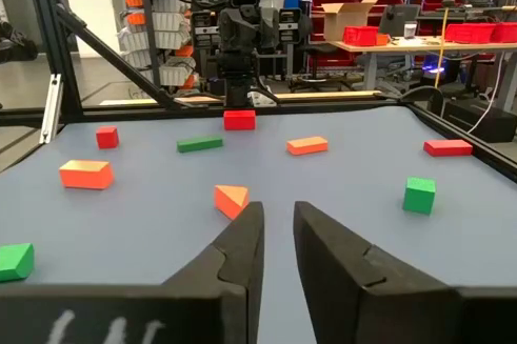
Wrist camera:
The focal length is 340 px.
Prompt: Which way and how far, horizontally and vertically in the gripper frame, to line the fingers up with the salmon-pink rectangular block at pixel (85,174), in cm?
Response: It's 21.6 cm to the left and 12.0 cm down.

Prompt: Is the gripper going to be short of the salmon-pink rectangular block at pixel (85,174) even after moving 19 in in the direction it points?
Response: Nope

